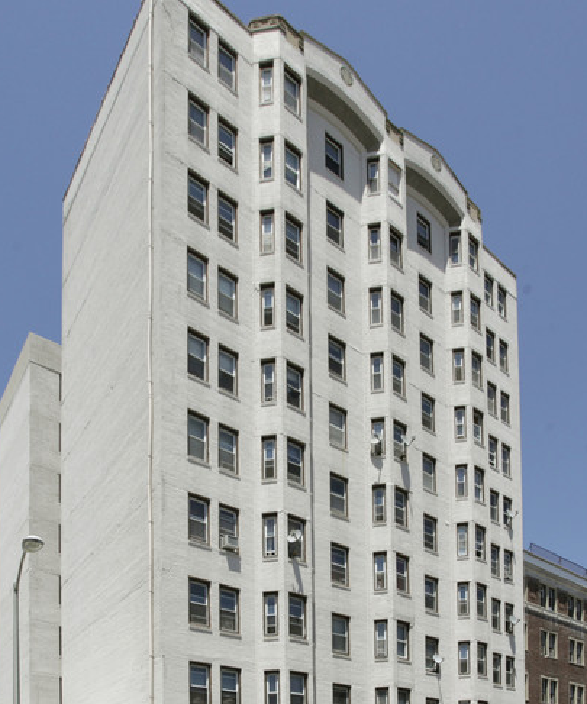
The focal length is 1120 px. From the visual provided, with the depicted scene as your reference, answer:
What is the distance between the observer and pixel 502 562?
61.4m

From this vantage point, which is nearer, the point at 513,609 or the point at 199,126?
the point at 199,126

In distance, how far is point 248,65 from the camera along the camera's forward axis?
167ft

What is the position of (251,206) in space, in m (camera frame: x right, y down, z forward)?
(-1.83, -6.33, 49.14)

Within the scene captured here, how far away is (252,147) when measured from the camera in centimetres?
5002

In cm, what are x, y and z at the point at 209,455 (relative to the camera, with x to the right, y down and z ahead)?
(-330, 406, 4396)

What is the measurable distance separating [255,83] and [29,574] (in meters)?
28.7

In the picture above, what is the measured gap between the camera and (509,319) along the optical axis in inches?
2740

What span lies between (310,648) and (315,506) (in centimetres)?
603

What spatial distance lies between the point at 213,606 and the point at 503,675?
23.7 metres

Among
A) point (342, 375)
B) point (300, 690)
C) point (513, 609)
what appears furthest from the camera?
point (513, 609)

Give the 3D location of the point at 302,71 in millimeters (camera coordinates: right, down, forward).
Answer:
(395, -12886, 52222)

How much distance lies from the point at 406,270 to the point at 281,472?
16392 mm

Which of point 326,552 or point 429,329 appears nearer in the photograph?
point 326,552

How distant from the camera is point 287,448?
4648cm

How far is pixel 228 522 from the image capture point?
1739 inches

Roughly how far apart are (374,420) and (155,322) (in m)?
13.7

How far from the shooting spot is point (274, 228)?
48.7 m

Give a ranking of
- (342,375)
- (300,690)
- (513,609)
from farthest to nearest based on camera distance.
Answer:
(513,609) → (342,375) → (300,690)

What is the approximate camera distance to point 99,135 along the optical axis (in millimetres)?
56201

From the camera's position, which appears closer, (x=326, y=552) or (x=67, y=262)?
(x=326, y=552)

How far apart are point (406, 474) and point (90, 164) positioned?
22237 mm

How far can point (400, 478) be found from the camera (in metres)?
53.4
